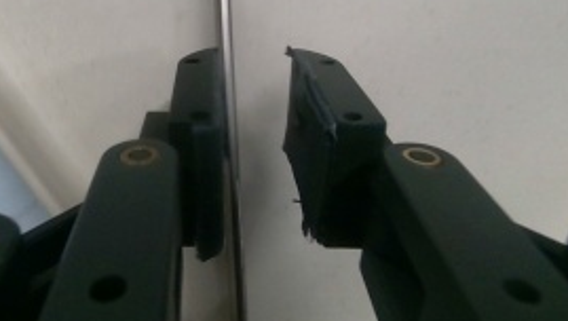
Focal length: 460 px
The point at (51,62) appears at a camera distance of 0.100 m.
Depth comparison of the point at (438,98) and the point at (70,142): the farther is the point at (438,98).
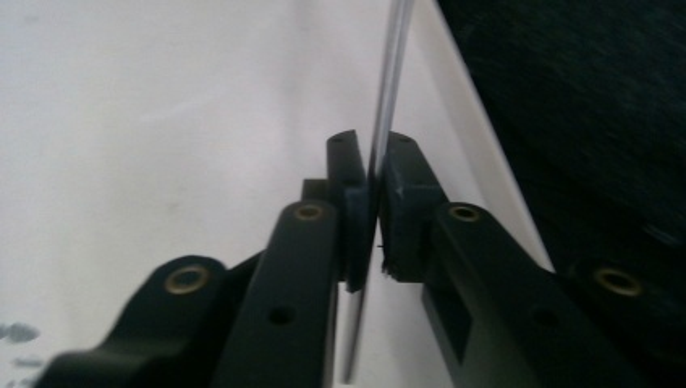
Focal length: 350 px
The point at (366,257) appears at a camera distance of 0.092 m.
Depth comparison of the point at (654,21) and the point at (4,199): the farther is the point at (4,199).
